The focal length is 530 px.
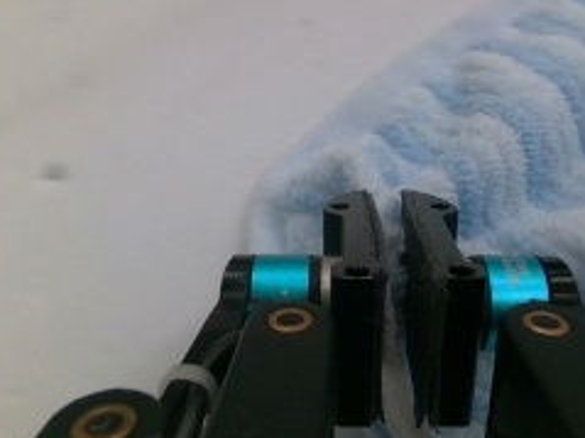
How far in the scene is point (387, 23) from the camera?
158 millimetres

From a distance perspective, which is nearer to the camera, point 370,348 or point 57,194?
point 370,348

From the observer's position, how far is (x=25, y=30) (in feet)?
0.59

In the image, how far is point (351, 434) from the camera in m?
0.09

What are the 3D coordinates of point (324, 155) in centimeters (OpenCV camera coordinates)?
(0.7, -1.3, 11.2)

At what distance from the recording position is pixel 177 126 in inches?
5.88

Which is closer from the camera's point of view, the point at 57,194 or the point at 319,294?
the point at 319,294

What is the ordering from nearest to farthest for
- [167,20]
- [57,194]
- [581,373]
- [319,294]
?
[581,373] < [319,294] < [57,194] < [167,20]

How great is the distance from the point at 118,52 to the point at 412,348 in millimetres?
132

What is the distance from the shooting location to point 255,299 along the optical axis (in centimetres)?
8.3

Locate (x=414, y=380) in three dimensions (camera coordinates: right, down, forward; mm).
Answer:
(20, 26, 86)

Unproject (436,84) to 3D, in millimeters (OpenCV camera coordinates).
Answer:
(35, -33, 127)

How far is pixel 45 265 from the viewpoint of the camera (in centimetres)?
13.3

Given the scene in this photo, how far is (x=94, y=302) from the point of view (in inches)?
4.96

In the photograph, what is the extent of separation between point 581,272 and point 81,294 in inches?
4.21

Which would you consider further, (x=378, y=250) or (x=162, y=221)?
(x=162, y=221)

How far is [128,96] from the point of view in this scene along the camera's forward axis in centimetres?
15.8

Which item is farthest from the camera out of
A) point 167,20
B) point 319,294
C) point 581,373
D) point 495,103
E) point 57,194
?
point 167,20

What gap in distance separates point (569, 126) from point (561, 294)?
5.1 centimetres

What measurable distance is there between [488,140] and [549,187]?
16 mm

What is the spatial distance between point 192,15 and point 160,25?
0.01 meters

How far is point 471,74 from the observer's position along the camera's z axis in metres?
0.12
